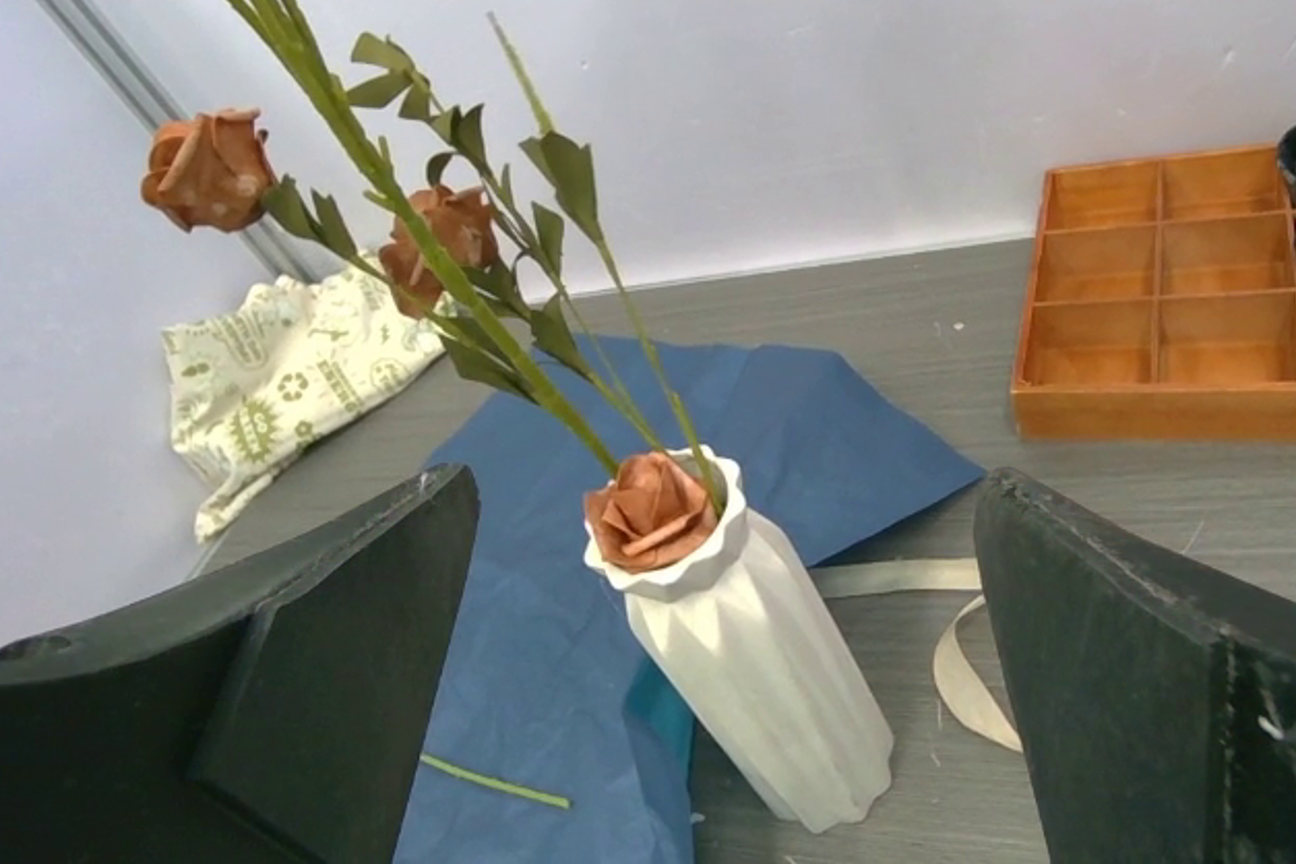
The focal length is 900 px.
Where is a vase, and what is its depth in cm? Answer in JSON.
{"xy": [724, 610], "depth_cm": 35.6}
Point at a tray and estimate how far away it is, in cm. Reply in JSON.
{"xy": [1187, 346], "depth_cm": 62.0}
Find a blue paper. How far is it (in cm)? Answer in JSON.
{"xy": [561, 718], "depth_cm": 59.1}
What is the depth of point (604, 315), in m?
0.923
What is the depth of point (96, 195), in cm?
87.8
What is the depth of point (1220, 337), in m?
0.610
